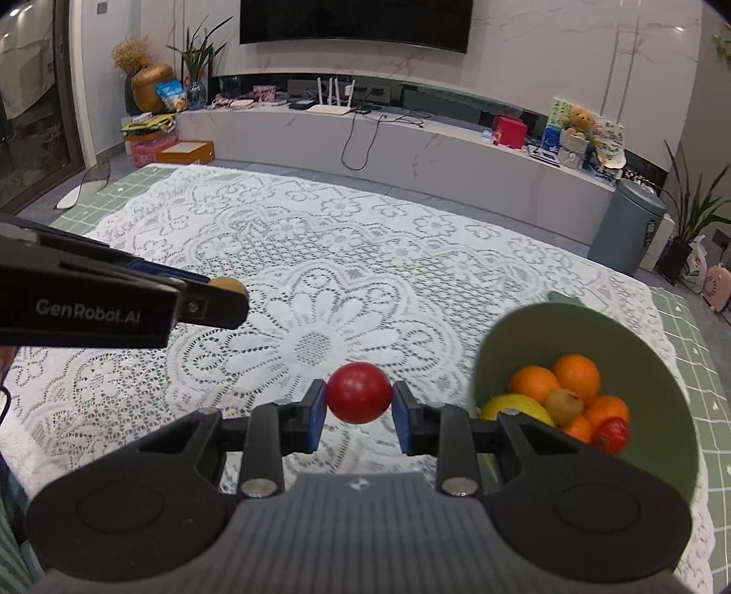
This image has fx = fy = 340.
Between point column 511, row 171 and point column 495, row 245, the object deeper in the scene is point column 511, row 171.
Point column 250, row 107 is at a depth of 156.9 centimeters.
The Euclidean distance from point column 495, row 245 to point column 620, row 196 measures 109.9 centimeters.
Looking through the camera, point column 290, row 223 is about 44.5 centimeters away.
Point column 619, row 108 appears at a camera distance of 107.7 centimeters.
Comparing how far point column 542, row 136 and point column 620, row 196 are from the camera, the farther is point column 542, row 136.
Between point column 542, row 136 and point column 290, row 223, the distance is 155.9 centimeters.
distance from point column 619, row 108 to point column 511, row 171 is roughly 73.5 centimeters
